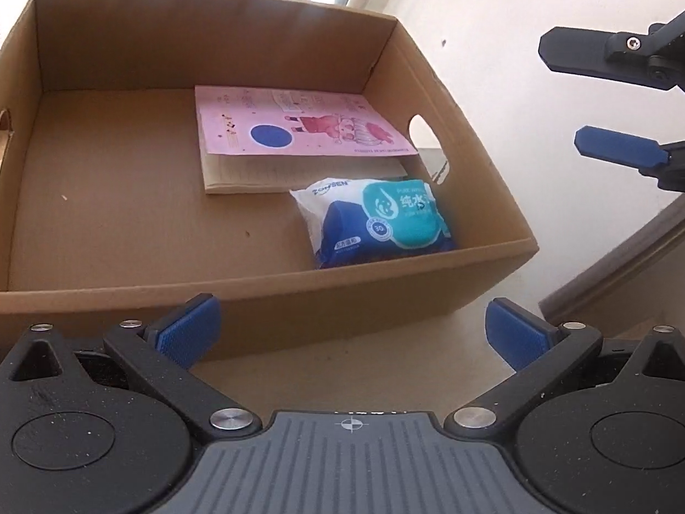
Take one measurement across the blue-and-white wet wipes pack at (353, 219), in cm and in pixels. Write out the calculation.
True span ~ 10.3 cm
Opposite edges: (307, 226), (436, 207)
Span in pixels = sqrt((436 - 307)**2 + (226 - 207)**2) = 130 px
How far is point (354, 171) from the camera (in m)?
0.375
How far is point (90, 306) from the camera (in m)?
0.133
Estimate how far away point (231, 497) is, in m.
0.042
